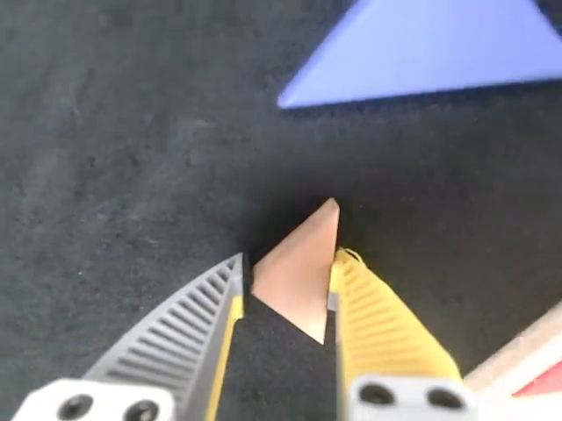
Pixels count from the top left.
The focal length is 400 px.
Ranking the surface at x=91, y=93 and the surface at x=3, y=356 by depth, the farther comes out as the surface at x=3, y=356.
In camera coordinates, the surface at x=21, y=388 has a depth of 14.9 centimetres.
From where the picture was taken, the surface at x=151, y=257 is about 12.2 centimetres away.
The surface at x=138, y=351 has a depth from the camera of 8.7 centimetres.
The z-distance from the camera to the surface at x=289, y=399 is 15.2 centimetres.
